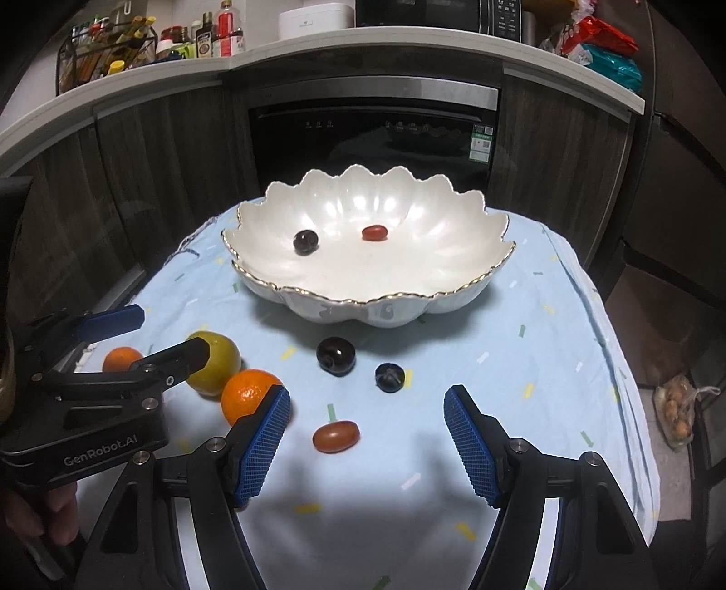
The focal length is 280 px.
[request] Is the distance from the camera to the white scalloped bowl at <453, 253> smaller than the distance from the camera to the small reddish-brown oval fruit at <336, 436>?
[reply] no
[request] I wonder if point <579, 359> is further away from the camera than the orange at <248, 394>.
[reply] yes
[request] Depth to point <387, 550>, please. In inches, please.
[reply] The depth is 4.3 inches.
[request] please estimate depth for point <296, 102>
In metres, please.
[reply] Its depth is about 0.487 metres.
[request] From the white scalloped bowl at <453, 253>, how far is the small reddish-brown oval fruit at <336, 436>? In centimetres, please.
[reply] About 22.4 centimetres, straight-line.
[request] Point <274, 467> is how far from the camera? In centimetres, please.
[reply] 14.6 centimetres.
